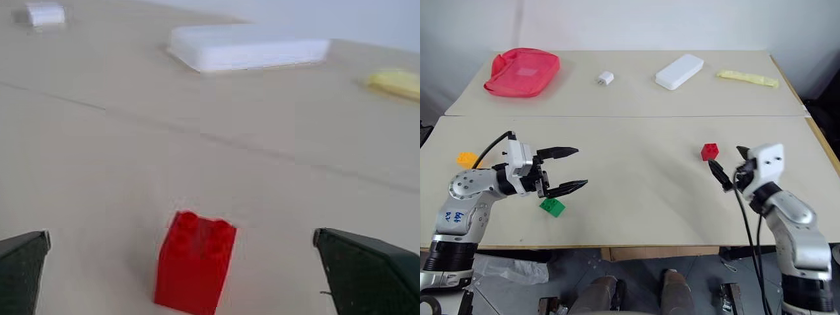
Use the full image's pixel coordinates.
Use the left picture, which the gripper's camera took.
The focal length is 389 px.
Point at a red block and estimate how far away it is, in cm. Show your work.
Position in the image: (195, 263)
Opposite edges: (180, 310), (206, 217)
Span in pixels = √((206 − 180)² + (310 − 217)²) = 97 px
Actual span ≈ 4.4 cm
Depth = focal length × actual span ÷ span in pixels = 389 × 4.4 ÷ 97 = 17.6 cm
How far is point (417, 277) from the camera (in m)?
0.07
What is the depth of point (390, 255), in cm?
7.4
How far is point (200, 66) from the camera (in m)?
0.44
